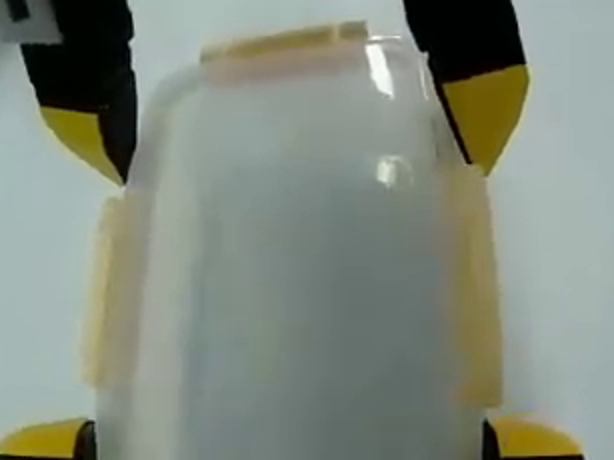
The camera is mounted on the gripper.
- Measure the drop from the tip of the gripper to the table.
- 4.2 centimetres.
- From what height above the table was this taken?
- 17.1 centimetres.
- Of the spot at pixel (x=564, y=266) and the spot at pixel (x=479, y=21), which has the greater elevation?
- The spot at pixel (x=479, y=21).
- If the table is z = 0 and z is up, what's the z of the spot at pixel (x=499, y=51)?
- 10.1 centimetres.
